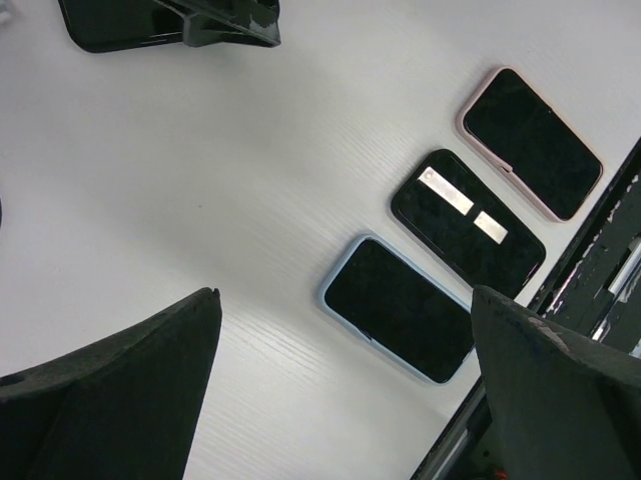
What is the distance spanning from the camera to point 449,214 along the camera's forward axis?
0.374 m

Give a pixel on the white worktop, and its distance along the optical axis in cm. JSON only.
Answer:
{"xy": [168, 151], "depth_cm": 34.0}

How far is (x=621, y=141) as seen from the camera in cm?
40.7

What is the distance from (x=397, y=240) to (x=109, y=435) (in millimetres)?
314

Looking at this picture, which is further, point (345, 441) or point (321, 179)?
point (345, 441)

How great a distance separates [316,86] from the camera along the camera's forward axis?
1.162 ft

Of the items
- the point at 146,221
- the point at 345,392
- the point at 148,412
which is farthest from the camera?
the point at 345,392

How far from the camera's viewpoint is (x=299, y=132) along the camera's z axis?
35.5cm

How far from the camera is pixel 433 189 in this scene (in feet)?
1.214

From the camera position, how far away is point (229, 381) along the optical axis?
362 millimetres

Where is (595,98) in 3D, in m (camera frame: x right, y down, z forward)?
(0.265, -0.137, 0.398)

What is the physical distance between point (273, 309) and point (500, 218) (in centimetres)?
21.7

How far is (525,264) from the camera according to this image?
0.391m

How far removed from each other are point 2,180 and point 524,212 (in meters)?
0.425

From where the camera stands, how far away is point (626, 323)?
425mm

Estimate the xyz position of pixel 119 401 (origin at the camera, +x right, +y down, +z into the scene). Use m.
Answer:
(-0.039, 0.031, 0.086)

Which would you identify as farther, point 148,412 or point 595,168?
point 595,168

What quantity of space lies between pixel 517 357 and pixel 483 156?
0.313 metres
